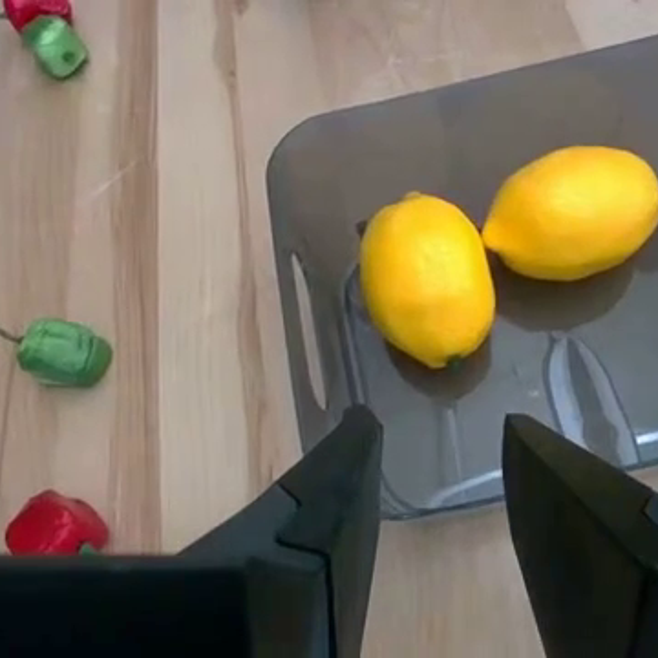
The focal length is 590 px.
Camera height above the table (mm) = 232
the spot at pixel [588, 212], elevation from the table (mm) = 47
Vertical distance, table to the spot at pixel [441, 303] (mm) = 46
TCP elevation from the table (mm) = 125
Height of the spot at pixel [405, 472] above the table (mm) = 0
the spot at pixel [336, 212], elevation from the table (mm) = 35
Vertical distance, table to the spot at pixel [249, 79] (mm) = 0
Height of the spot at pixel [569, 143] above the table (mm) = 43
